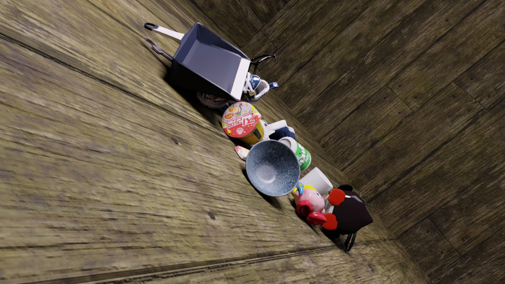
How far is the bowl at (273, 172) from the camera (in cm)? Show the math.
Opposite edges: (272, 139), (272, 196)
Real span: about 13.4 cm
Span in the image = 196 - 139 = 57 px
Focal length: about 360 px
Depth = focal length * real span / span in the image = 360 * 13.4 / 57 = 84.6 cm
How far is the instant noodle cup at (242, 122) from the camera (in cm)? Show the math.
Opposite edges: (221, 126), (263, 126)
Real span: about 11.4 cm
Span in the image = 263 - 221 = 42 px
Depth = focal length * real span / span in the image = 360 * 11.4 / 42 = 97.7 cm
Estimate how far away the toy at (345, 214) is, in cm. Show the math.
Opposite edges: (347, 184), (347, 234)
Real span: about 15.3 cm
Span in the image = 234 - 184 = 50 px
Depth = focal length * real span / span in the image = 360 * 15.3 / 50 = 110.2 cm
